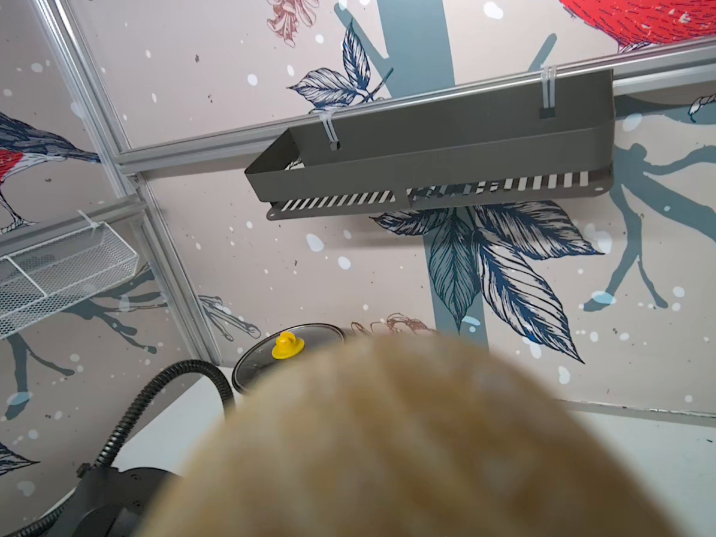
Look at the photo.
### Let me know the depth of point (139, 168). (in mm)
It's 777 mm away.

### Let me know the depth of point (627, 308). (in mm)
It's 504 mm away.

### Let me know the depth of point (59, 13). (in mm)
It's 730 mm away.

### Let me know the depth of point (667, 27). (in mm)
It's 387 mm away.

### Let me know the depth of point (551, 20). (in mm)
It's 438 mm away.

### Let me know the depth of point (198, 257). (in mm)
It's 862 mm away.

